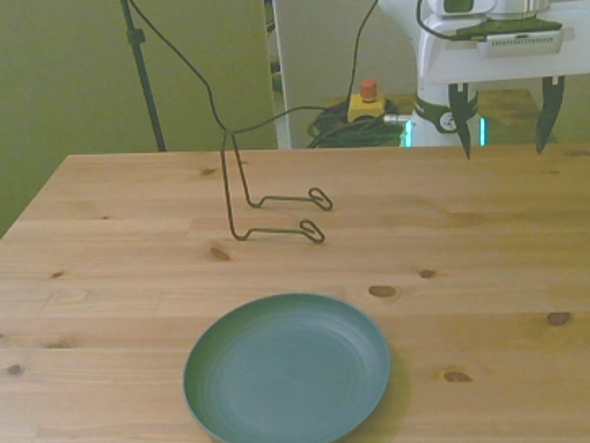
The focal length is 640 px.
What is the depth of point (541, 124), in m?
0.75
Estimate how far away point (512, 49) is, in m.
0.70
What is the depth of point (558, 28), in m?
0.69
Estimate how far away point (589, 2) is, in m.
0.69
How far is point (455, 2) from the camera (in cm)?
66.4
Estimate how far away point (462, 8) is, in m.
0.67
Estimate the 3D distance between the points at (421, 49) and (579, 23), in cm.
17.0
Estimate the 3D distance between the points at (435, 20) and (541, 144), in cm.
20.1
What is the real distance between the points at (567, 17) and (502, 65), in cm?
8.3
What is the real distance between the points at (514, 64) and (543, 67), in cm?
3.3
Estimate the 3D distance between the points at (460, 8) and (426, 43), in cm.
5.1
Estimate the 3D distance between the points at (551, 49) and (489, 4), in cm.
9.6
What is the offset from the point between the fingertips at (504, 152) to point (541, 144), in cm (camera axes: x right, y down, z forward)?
4.0, -0.9, -1.7
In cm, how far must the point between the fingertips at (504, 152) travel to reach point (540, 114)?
6.1
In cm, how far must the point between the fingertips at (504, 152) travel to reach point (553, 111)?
7.5
